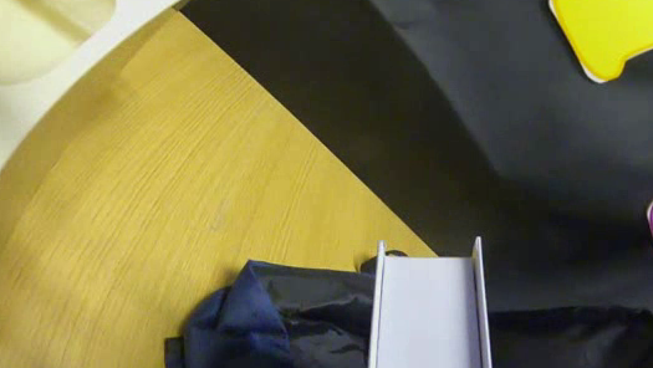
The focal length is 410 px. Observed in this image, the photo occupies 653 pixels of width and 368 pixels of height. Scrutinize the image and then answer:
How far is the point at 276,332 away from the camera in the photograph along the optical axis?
264 millimetres

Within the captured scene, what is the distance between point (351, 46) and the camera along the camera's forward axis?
1.397 ft

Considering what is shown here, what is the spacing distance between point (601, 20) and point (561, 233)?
14.30 inches

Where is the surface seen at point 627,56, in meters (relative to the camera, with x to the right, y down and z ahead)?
(0.337, -0.199, 0.351)

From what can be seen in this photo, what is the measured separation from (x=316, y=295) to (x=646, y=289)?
586 millimetres

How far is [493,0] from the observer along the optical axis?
36.4 centimetres

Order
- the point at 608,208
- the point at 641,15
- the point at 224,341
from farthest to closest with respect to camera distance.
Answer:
the point at 608,208
the point at 641,15
the point at 224,341

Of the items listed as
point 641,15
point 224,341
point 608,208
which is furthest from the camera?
point 608,208

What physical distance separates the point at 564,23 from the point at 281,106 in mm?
361

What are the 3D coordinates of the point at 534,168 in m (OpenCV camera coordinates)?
(0.267, -0.032, 0.465)

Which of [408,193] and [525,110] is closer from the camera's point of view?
[525,110]

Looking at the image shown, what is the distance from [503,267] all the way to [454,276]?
55.1 cm

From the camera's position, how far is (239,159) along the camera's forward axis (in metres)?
0.408

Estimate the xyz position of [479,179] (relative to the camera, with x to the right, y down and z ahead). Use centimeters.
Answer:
(20.3, -1.1, 50.1)

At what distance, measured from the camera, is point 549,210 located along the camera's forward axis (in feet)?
1.634

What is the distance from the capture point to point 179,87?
38.5 centimetres

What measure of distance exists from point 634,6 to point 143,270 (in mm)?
566

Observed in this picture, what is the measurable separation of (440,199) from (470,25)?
0.283 m

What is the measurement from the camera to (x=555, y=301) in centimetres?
57.5

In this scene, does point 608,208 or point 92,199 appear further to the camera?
point 608,208

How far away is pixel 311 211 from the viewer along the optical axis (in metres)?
0.457

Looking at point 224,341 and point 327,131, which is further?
point 327,131

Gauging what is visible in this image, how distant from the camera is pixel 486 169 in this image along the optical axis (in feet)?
1.589
